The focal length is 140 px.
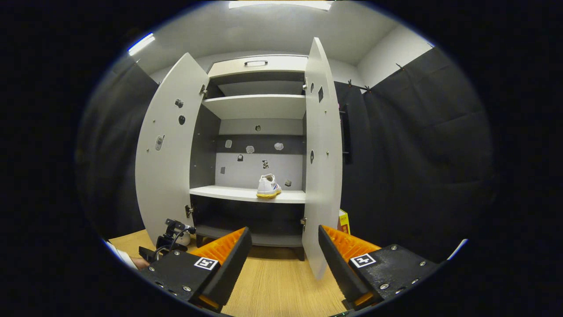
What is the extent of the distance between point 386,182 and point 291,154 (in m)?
0.715

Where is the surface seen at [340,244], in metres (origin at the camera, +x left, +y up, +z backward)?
(-0.054, -0.087, -0.101)

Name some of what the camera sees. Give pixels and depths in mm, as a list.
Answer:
- yellow sole (267, 196): 455 mm
- tall grey shoe cabinet (259, 105): 616 mm

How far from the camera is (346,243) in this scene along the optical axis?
3.86 inches

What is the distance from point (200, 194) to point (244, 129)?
0.501 m

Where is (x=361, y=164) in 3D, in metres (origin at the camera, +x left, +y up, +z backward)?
(-0.580, -0.025, -0.915)

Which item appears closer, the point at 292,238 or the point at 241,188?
the point at 292,238

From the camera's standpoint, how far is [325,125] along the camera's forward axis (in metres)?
0.280

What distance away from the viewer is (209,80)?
513mm

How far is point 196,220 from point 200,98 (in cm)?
63.4

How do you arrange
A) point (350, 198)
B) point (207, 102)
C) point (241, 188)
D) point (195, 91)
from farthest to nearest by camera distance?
point (350, 198) > point (241, 188) > point (207, 102) > point (195, 91)

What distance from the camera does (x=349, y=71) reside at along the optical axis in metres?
1.601

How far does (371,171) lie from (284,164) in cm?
67.3

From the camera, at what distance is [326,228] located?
5.27 inches

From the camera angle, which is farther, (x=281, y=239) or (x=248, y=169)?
(x=248, y=169)

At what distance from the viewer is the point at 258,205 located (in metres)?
0.752

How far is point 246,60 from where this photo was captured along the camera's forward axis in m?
0.520

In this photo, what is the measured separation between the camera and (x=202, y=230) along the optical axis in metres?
0.477
